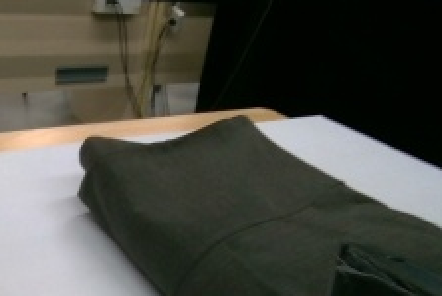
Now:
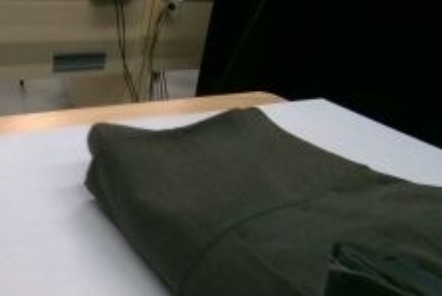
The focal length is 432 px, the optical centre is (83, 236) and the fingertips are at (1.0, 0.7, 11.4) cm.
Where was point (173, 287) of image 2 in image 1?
[167, 294]
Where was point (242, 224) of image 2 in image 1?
[232, 236]
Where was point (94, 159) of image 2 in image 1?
[88, 172]
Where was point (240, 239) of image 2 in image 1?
[231, 250]
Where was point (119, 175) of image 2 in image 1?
[115, 188]
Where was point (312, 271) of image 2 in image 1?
[297, 282]
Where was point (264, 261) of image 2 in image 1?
[253, 271]
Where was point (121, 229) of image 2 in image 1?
[117, 241]
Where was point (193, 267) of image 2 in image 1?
[186, 276]
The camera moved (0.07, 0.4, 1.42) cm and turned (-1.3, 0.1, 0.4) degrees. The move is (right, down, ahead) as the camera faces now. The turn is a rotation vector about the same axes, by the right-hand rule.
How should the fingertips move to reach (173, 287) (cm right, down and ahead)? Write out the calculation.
In image 1: (167, 294)
Lens distortion: small
Without the rotation = (167, 294) rotated by (1.3, -0.1, -0.4) degrees = (166, 283)
Shift in x = 166 - 173 = -7 px, too small to triangulate
Depth: about 26.0 cm
Right of the camera = (x - centre x) * depth / focal length = (173 - 83) * 26.0 / 432 = 5.4 cm
Down from the camera = (y - centre y) * depth / focal length = (287 - 236) * 26.0 / 432 = 3.1 cm
From the fingertips = (right, down, depth) - fingertips = (5.4, 3.1, 26.0) - (1.0, 0.7, 11.4) = (4.4, 2.4, 14.6) cm
Between the fingers? no
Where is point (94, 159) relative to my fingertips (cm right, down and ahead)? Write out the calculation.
In image 1: (88, 172)
Lens distortion: small
Without the rotation = (88, 172) rotated by (1.3, -0.1, -0.4) degrees = (87, 162)
Shift in x = 87 - 94 = -7 px, too small to triangulate
Depth: about 32.6 cm
Right of the camera = (x - centre x) * depth / focal length = (94 - 83) * 32.6 / 432 = 0.8 cm
Down from the camera = (y - centre y) * depth / focal length = (159 - 236) * 32.6 / 432 = -5.8 cm
From the fingertips = (right, down, depth) - fingertips = (0.8, -5.8, 32.6) - (1.0, 0.7, 11.4) = (-0.2, -6.5, 21.2) cm
Between the fingers? no
